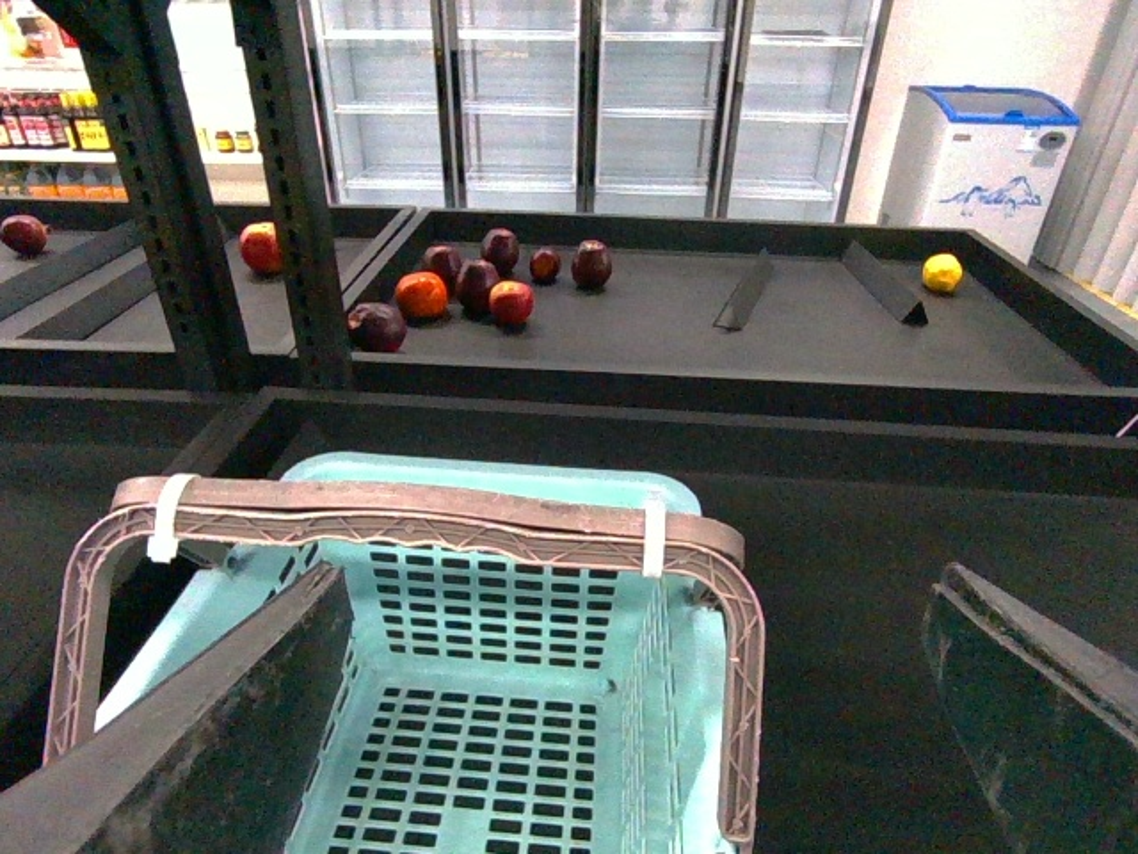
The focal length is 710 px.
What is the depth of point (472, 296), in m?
1.216
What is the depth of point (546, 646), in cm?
57.3
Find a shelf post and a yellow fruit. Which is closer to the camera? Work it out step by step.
Shelf post: at (271, 36), depth: about 64.6 cm
Yellow fruit: at (943, 274), depth: about 132.8 cm
Compare the depths: 64.6 < 132.8
Answer: shelf post
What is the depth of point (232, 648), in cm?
8.0
